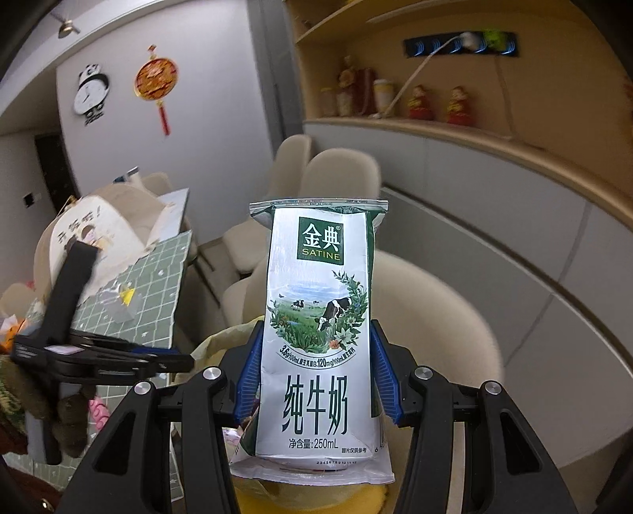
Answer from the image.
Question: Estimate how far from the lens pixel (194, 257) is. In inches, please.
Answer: 50.6 inches

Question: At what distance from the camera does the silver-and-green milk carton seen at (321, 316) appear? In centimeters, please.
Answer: 10.3 centimeters

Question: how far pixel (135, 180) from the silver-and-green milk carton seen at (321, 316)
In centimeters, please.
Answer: 127.8 centimeters

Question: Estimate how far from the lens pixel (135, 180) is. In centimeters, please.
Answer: 90.1 centimeters

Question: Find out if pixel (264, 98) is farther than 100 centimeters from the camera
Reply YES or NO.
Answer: YES

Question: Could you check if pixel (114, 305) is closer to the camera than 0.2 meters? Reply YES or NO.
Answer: NO

